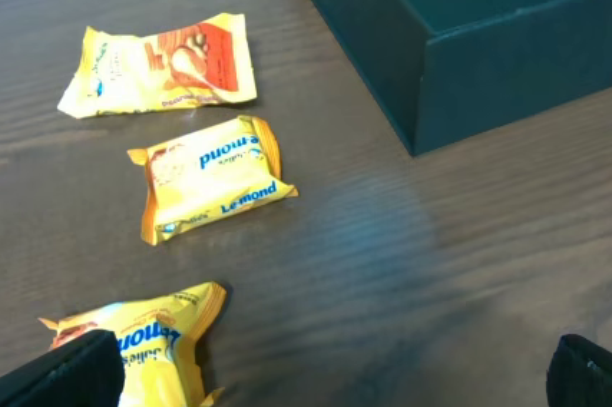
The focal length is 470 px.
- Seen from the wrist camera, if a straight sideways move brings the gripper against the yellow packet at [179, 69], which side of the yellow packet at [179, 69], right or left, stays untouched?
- Left.
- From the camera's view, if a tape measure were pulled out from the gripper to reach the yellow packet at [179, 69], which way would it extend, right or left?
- Left.
